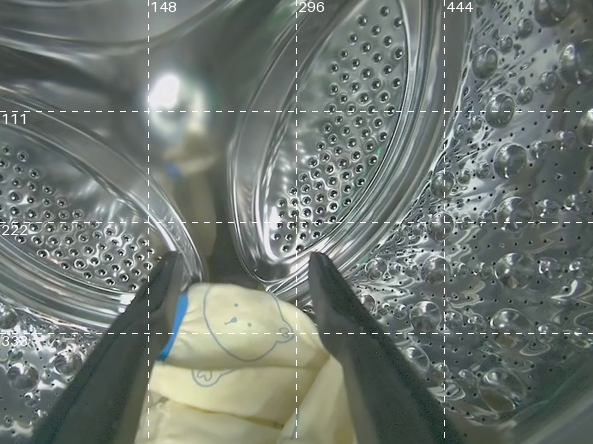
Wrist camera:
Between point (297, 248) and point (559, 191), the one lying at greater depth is point (297, 248).
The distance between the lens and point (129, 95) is 9.6 inches.
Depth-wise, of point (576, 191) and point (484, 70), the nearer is point (576, 191).
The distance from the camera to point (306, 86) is 11.5 inches.
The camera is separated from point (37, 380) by 9.4 inches.
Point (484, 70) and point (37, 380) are 17.3 inches apart.
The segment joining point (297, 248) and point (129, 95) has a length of 9.3 inches.
